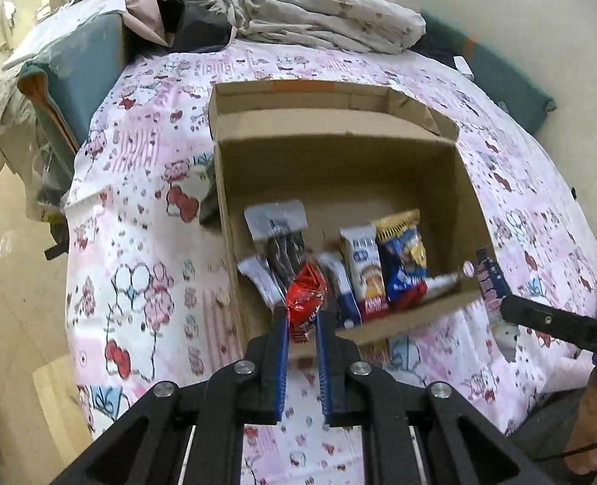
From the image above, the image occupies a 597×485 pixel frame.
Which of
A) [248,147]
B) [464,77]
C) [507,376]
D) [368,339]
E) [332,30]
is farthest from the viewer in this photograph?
[464,77]

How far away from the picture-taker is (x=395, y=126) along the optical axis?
28.7cm

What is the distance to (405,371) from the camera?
0.261 m

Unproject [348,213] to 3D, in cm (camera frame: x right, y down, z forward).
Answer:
(6.3, -3.7, 32.5)

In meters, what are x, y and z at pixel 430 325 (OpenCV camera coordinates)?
(0.168, 0.105, 0.294)

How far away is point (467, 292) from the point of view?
0.283m

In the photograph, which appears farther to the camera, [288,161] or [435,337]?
[435,337]

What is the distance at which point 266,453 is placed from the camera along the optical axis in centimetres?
19.5

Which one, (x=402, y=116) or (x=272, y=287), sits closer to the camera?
(x=272, y=287)

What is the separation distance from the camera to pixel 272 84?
0.337m

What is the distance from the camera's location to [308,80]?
1.143ft

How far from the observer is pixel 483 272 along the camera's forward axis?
0.511 ft

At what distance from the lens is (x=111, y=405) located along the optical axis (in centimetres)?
18.6

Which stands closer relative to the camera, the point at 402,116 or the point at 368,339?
the point at 368,339

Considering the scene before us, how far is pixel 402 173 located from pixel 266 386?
1.074 feet

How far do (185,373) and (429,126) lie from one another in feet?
1.398

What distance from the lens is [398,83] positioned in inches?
23.97

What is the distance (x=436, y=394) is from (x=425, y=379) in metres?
0.252

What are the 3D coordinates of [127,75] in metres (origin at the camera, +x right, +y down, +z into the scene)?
(-0.483, -0.475, 0.513)

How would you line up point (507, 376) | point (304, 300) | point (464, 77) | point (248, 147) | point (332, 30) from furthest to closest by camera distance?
point (464, 77)
point (332, 30)
point (507, 376)
point (248, 147)
point (304, 300)

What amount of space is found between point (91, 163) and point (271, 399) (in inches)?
19.08

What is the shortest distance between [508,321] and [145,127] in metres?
0.556

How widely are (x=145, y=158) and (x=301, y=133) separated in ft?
0.943
